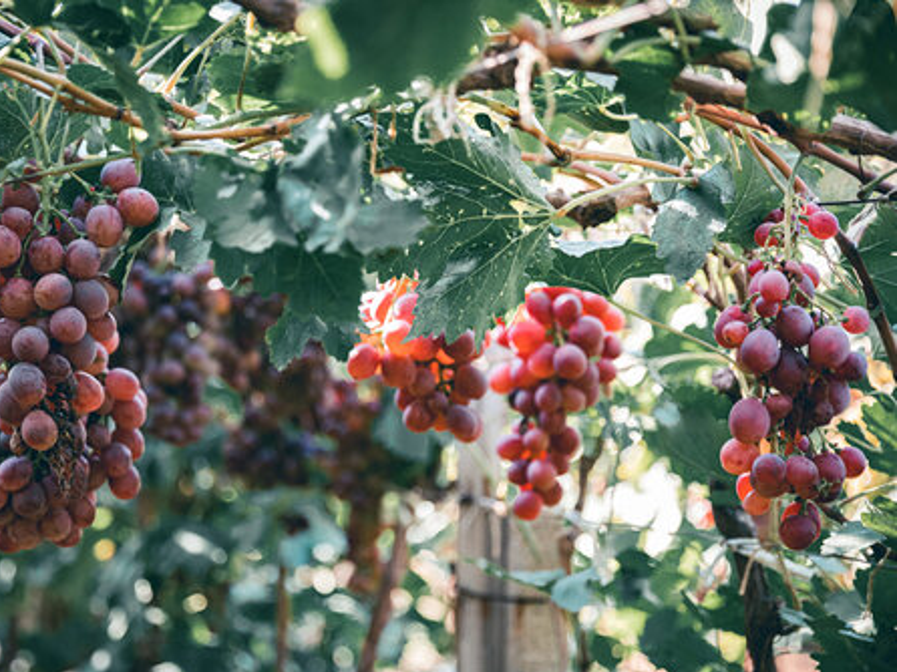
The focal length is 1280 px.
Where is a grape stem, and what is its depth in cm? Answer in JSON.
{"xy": [616, 190], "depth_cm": 86.5}
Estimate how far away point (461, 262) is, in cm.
91.7
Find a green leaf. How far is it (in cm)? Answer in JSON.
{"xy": [471, 232], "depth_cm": 90.5}
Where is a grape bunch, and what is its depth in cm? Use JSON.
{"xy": [35, 363], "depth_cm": 83.1}
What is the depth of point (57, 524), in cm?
88.7
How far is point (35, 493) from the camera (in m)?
0.87
